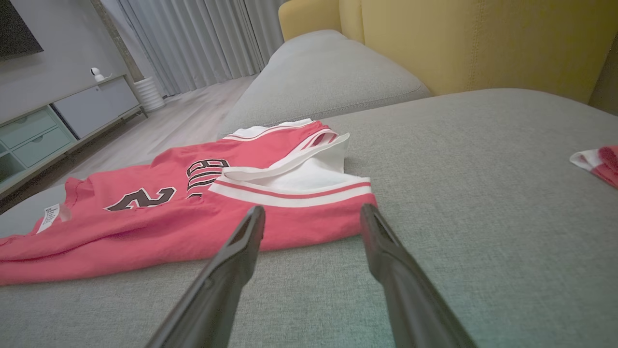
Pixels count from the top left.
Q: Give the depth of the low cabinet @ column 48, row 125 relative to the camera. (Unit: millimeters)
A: About 1661 mm
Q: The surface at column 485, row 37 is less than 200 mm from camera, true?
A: No
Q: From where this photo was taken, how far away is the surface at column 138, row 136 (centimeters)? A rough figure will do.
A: About 213 cm
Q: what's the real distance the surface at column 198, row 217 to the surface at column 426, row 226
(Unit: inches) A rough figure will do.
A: About 8 in
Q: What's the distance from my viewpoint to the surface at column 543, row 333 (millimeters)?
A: About 113 mm
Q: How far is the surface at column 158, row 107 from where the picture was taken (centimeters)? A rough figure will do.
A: About 292 cm
